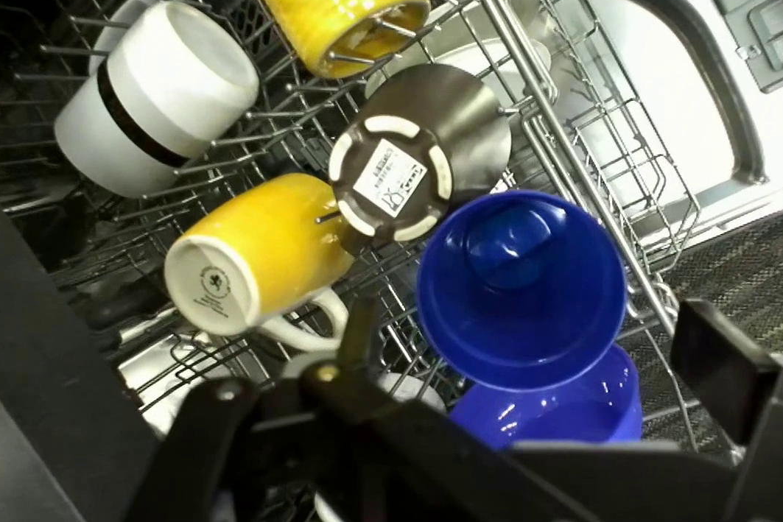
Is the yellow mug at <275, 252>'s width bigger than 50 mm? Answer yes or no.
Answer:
Yes
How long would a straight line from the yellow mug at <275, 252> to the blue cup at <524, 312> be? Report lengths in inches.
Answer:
The distance from the yellow mug at <275, 252> to the blue cup at <524, 312> is 6.0 in.
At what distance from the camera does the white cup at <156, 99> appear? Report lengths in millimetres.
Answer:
From the lens, the white cup at <156, 99> is about 326 mm away.
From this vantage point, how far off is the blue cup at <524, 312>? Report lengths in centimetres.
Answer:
The blue cup at <524, 312> lies at roughly 33.3 cm from the camera.
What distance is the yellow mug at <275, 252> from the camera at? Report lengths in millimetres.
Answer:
The yellow mug at <275, 252> sits 290 mm from the camera.
